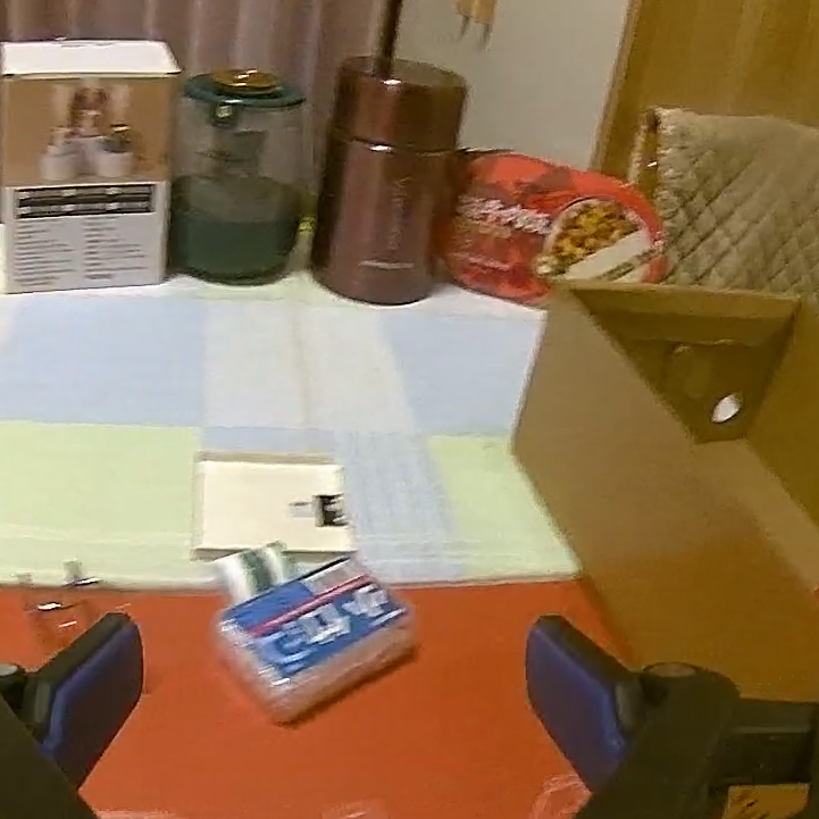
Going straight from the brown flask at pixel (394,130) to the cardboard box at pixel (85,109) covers 9.3 inches.
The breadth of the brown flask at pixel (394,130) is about 4.3 inches.
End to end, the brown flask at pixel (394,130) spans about 8.0 inches.
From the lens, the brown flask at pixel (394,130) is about 25.0 inches away.
